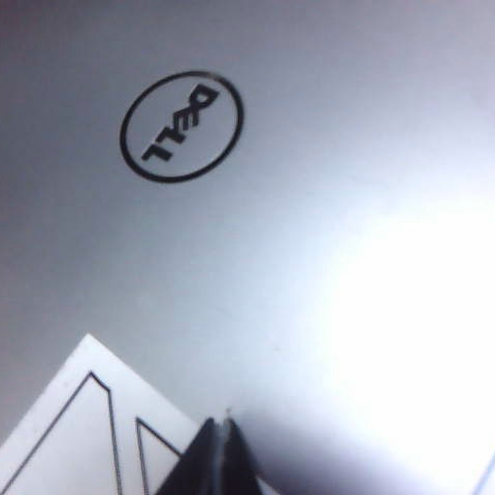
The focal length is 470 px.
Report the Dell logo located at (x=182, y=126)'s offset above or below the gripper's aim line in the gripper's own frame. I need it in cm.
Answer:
4.0 centimeters up
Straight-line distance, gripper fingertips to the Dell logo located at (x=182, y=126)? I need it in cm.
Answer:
9.9 centimeters
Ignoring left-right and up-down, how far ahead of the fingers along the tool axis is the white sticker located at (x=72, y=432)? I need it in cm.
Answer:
1.8 centimeters
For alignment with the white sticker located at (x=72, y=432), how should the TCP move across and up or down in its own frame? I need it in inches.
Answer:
1.6 inches to the left, 0.8 inches down
